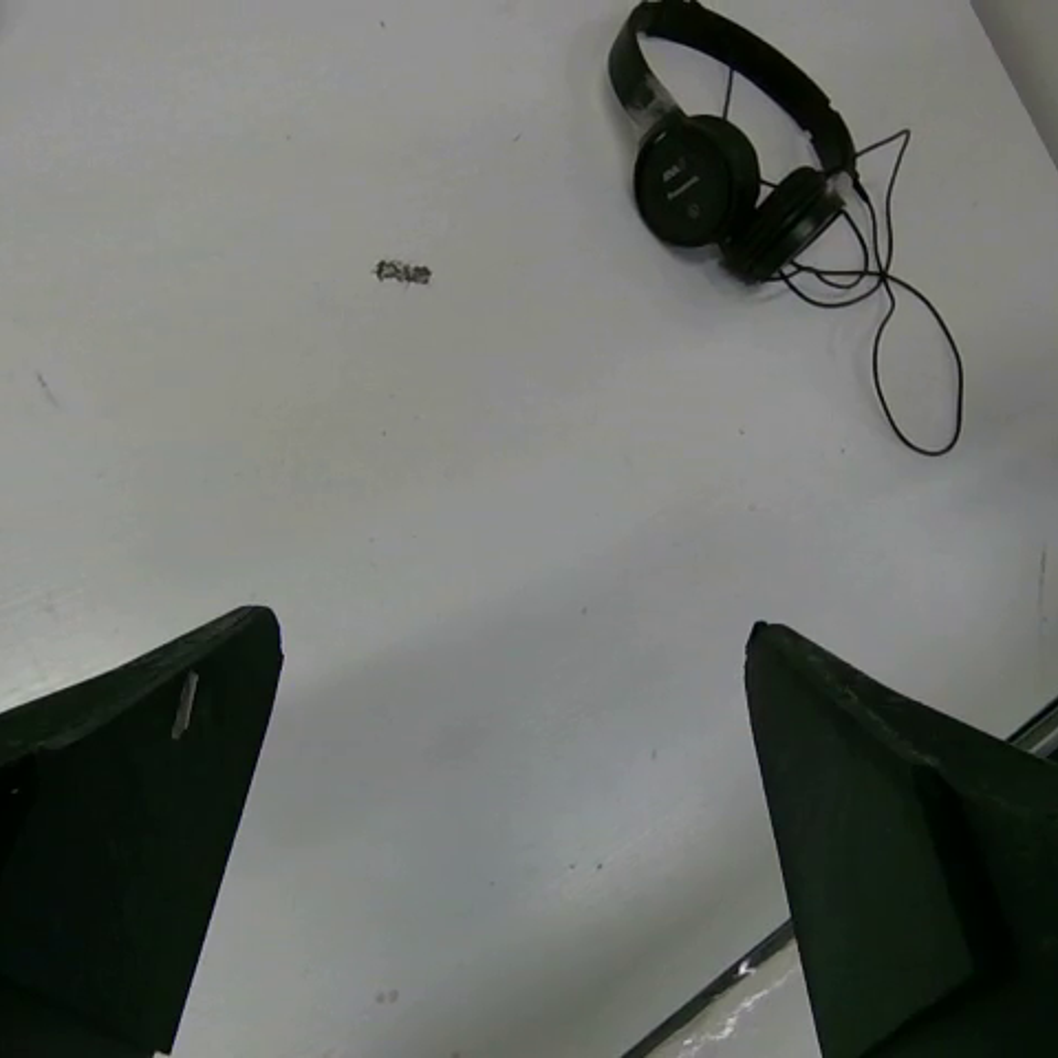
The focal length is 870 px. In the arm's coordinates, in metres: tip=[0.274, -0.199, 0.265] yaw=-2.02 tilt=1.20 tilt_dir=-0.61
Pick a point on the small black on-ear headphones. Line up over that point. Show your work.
Small black on-ear headphones: pixel (697, 166)
Going straight down, the gripper lands at: (303, 726)
Offset right in the image ≈ 0.171 m
Offset up in the image ≈ 0.298 m
Image right, in the arm's axes = (cos(yaw), sin(yaw)) = (cos(-2.02), sin(-2.02)) = (-0.434, -0.901)
Image up, in the arm's axes = (-sin(yaw), cos(yaw)) = (0.901, -0.434)
Move = offset right · image right + offset up · image up = 0.171 · (-0.434, -0.901) + 0.298 · (0.901, -0.434) = (0.194, -0.283) m
New position = tip + move = (0.274, -0.199) + (0.194, -0.283) = (0.468, -0.482) m
Distance to move = √(0.194² + (-0.283)²) = 0.343 m
Already lined up (within 0.02 m)? 0.343 ≥ 0.02, so no
